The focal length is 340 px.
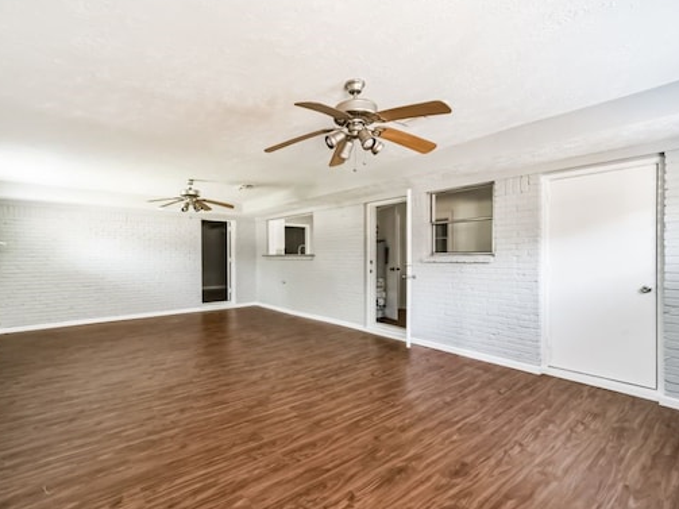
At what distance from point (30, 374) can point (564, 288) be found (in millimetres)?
5764

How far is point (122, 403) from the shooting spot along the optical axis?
279 centimetres

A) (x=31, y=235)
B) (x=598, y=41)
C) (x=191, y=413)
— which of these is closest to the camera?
(x=598, y=41)

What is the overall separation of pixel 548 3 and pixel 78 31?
2.35 meters

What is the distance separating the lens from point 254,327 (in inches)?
228

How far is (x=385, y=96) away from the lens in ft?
8.24

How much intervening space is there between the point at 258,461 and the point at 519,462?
1613mm

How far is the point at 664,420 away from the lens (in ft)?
9.57

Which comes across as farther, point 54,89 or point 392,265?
point 392,265

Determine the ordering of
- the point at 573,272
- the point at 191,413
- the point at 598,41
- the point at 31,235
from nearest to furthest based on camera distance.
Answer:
the point at 598,41 < the point at 191,413 < the point at 573,272 < the point at 31,235

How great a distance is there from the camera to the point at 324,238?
6321 mm

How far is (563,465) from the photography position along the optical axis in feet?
7.37

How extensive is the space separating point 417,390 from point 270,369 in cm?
157

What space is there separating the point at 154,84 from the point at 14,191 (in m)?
4.87

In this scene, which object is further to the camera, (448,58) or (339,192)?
(339,192)

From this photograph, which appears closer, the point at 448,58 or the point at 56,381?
the point at 448,58

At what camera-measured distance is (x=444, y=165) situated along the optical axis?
3.96 meters

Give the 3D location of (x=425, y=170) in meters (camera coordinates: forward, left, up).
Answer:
(4.18, -1.01, 1.02)

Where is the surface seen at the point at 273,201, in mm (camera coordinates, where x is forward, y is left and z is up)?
(6777, 1398, 1092)

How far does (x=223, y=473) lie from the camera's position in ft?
6.39

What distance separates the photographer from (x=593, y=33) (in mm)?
1953

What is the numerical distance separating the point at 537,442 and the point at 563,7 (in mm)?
2608

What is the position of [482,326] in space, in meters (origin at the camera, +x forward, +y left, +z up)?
(4.28, -1.69, -0.85)
